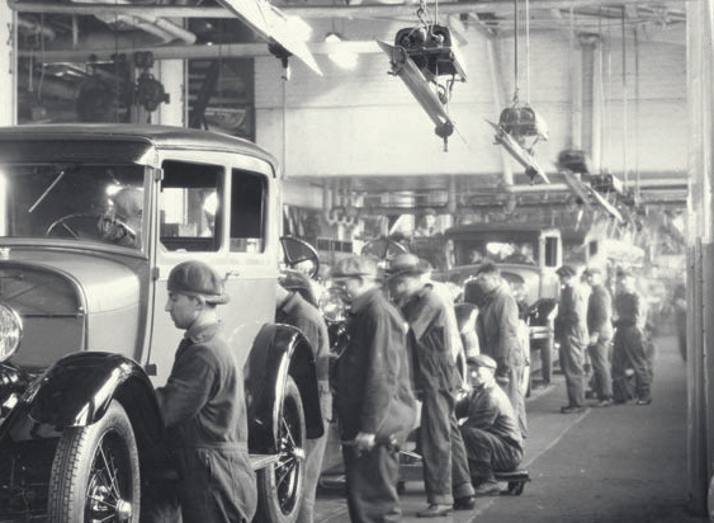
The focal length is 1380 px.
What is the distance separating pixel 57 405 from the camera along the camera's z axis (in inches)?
197

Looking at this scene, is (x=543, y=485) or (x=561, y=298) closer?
(x=543, y=485)

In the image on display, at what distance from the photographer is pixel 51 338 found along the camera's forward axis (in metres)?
5.83

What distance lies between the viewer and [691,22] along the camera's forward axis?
1237 cm

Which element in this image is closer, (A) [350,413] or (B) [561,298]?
(A) [350,413]

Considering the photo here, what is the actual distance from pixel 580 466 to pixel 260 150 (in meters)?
6.13

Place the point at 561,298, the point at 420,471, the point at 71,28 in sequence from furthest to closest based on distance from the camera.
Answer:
the point at 71,28 > the point at 561,298 > the point at 420,471

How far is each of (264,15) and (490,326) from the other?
318 inches

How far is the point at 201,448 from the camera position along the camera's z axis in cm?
528

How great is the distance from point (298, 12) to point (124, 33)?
6.26m

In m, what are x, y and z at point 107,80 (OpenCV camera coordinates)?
(-4.11, -2.98, 22.63)

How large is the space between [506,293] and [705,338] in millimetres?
5071

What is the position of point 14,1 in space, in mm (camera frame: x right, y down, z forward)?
(-3926, -2978, 15742)

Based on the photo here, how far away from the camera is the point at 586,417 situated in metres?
17.1

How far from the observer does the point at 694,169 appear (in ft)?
38.4

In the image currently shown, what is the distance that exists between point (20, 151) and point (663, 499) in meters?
6.18

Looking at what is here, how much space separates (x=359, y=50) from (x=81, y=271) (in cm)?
528

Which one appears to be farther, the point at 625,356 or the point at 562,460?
the point at 625,356

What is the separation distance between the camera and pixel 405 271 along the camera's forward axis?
9566mm

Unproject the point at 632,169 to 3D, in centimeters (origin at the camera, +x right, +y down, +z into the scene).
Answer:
(505, -168, 2593)

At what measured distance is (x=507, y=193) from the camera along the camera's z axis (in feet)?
97.0

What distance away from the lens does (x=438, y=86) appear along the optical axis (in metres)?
9.56

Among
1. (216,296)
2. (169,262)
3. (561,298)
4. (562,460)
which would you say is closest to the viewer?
(216,296)
